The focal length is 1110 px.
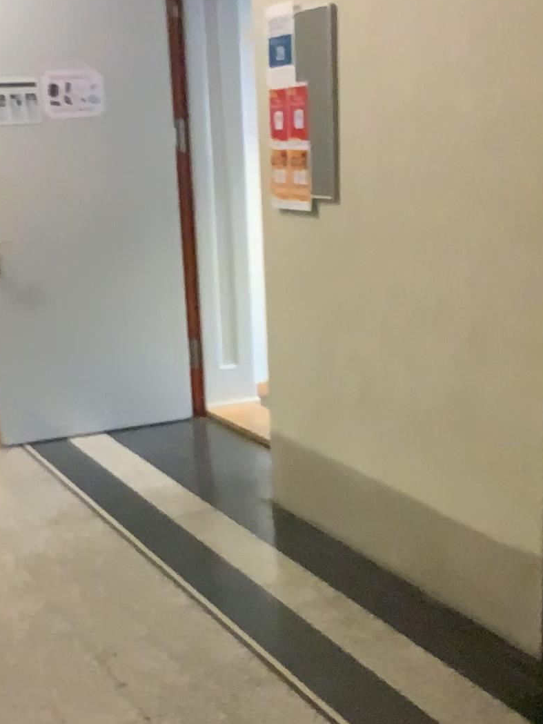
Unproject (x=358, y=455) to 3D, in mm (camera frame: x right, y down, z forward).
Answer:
(305, 327, 3875)

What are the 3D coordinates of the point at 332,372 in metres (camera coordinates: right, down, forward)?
(0.22, 0.04, 3.96)

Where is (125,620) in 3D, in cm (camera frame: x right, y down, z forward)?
(-46, 81, 343)

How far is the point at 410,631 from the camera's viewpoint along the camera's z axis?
10.8ft

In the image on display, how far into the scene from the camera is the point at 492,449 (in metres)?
3.18

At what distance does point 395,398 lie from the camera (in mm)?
3621

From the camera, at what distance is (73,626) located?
11.1 feet

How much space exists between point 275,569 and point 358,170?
4.47ft

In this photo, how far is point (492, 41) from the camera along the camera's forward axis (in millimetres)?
2977

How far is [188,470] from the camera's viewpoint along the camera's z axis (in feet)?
16.1

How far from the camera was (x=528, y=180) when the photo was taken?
9.52 ft

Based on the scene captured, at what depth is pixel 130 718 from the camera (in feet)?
9.27

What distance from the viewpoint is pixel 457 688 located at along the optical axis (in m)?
2.93
